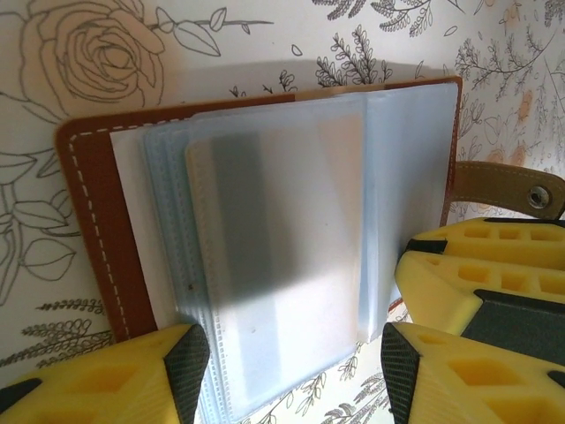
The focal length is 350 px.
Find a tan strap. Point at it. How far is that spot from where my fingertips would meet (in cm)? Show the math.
Where the fingertips would meet: at (292, 338), depth ≈ 9.4 cm
Tan strap: at (508, 190), depth ≈ 15.0 cm
Forward = object depth − fingertip depth = 15.0 − 9.4 = 5.6 cm
Right of the fingertips ≈ 9.6 cm
Down from the fingertips ≈ -4.4 cm
Distance = √(forward² + right² + down²) = √(5.6² + 9.6² + (-4.4)²) = 12.0 cm
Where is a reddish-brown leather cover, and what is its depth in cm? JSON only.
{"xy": [93, 238], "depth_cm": 7.4}
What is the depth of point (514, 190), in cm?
14.8
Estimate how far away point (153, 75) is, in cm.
7.6
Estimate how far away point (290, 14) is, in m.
0.095
